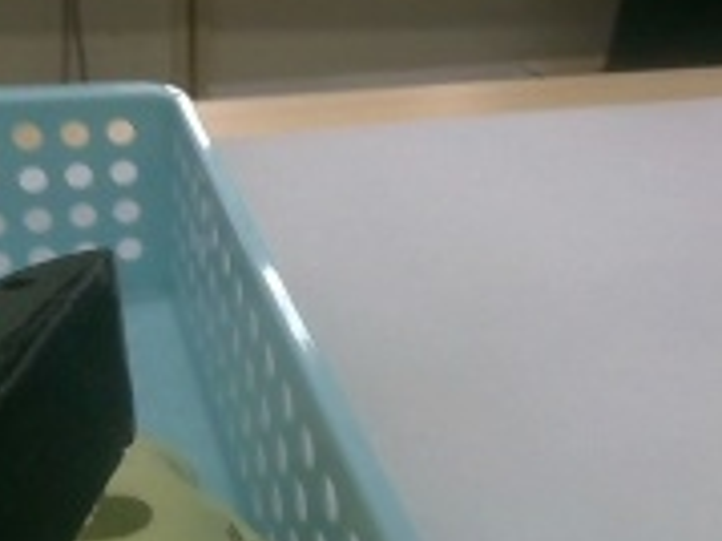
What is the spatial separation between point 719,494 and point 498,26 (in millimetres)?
1619

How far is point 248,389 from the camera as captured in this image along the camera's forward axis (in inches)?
9.30

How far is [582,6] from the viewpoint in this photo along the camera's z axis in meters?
1.830

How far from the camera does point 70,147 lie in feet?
1.016

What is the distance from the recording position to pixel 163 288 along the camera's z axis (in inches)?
13.53

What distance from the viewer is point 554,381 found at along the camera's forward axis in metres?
0.324

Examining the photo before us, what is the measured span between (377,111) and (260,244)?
1.195 feet

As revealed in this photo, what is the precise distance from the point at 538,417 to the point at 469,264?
3.91 inches

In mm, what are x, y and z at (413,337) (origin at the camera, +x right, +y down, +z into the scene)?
(21, 25, 341)

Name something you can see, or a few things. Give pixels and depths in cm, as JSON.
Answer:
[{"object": "basket wall", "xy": [264, 333], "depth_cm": 21.7}]

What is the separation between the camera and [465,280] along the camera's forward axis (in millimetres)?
378

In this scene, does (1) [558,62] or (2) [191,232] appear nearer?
(2) [191,232]

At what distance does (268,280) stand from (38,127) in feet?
0.445

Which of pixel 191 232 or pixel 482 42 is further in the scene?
pixel 482 42

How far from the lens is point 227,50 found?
5.227 feet

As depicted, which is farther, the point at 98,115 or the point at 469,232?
the point at 469,232

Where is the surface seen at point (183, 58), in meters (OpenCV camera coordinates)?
(-0.310, -0.376, 1.561)

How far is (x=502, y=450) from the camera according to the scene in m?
0.291
